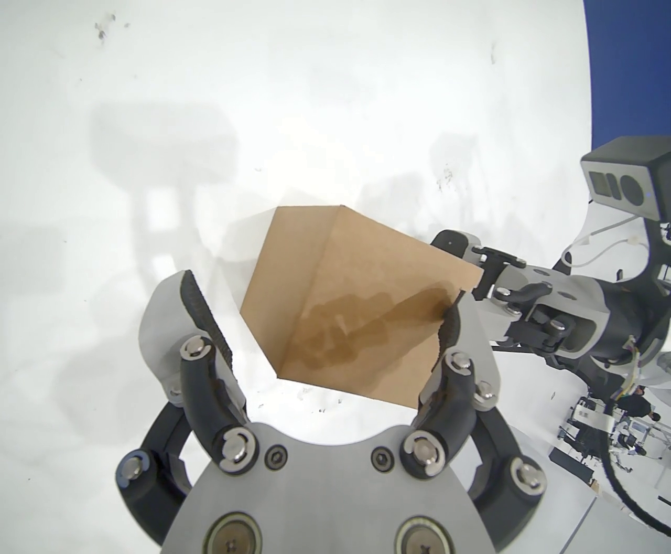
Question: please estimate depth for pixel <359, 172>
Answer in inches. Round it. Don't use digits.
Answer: Eight inches.

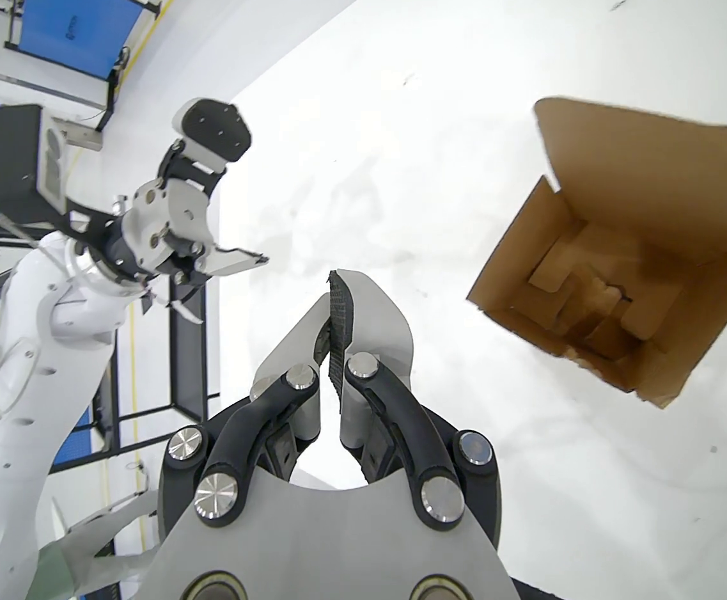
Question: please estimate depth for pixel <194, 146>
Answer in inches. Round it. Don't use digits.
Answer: Nine inches.

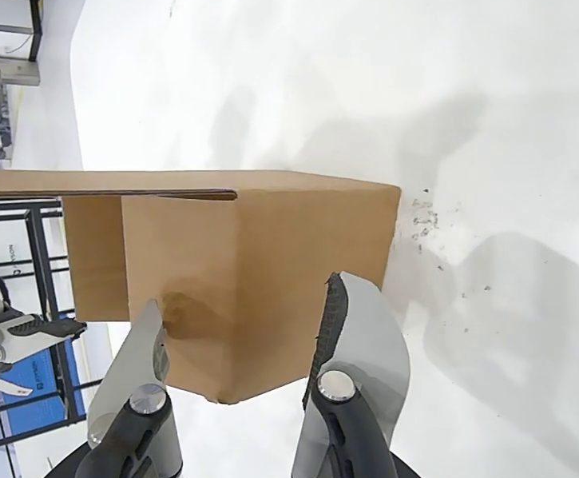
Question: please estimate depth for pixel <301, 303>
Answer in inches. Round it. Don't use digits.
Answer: Five inches.

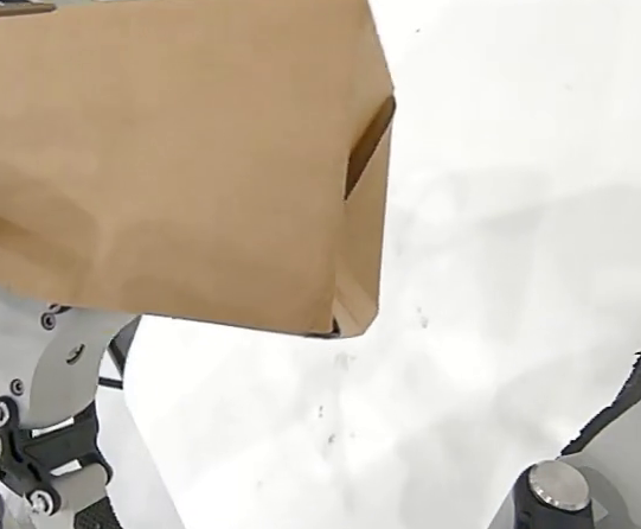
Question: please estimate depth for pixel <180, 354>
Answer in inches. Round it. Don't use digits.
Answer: Twenty-one inches.

